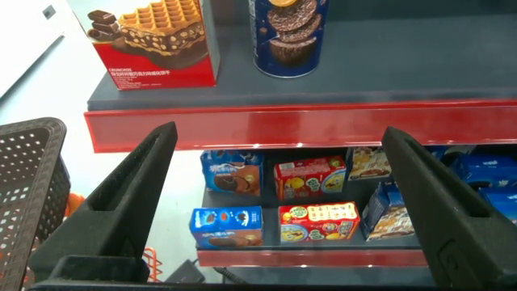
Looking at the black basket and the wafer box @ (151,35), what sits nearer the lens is the wafer box.
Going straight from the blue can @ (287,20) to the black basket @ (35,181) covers 0.290 m.
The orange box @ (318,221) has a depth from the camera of 0.490 m.
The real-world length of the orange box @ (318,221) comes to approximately 0.146 m.
